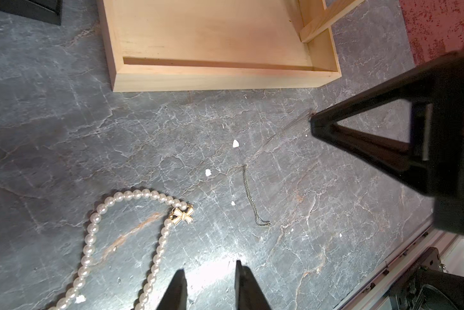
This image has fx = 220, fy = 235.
Q1. Which is closest to the gripper fingers — the gold bow clasp near (178, 215) or the jewelry display stand near (201, 27)?
A1. gold bow clasp

